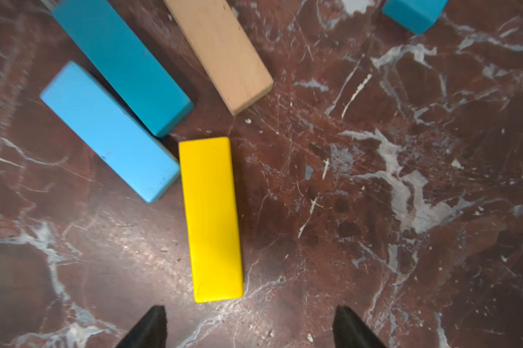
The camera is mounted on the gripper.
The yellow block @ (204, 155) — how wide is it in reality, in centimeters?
Just about 3.0 cm.
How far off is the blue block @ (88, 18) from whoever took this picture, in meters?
Close to 0.142 m.
